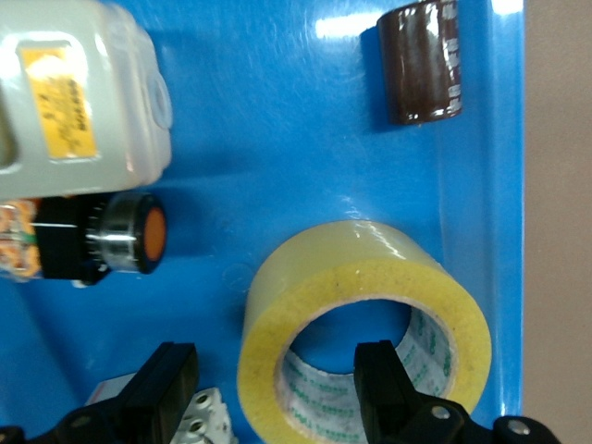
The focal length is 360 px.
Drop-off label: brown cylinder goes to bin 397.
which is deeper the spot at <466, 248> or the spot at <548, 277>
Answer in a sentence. When the spot at <466, 248> and the spot at <548, 277> are compared by camera distance, the farther is the spot at <548, 277>.
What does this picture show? A blue tray seen from above holds a roll of tape, a dark brown cylinder, a push-button part with an orange end and a pale plastic case, with black gripper fingers at the bottom edge.
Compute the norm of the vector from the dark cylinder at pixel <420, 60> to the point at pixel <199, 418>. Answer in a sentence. The actual distance between the dark cylinder at pixel <420, 60> and the point at pixel <199, 418> is close to 19.5 cm.
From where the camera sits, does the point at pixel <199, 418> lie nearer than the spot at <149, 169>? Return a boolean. False
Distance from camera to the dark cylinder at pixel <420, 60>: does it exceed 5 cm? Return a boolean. True
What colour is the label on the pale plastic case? The label is yellow.
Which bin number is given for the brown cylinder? Bin 397
